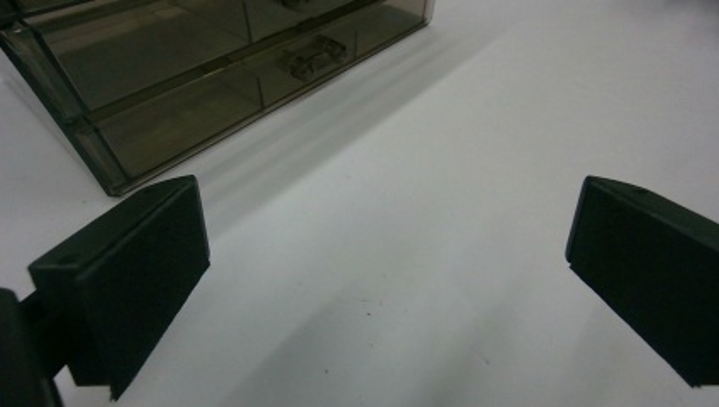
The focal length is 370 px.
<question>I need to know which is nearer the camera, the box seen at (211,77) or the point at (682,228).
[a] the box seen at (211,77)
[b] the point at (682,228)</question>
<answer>[b] the point at (682,228)</answer>
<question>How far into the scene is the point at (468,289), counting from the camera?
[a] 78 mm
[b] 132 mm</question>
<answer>[b] 132 mm</answer>
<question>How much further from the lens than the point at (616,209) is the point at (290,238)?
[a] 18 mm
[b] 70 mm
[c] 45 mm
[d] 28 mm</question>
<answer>[b] 70 mm</answer>
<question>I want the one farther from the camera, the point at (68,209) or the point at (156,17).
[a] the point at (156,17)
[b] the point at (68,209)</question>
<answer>[b] the point at (68,209)</answer>
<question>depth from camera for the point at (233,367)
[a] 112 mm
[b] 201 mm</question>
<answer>[a] 112 mm</answer>
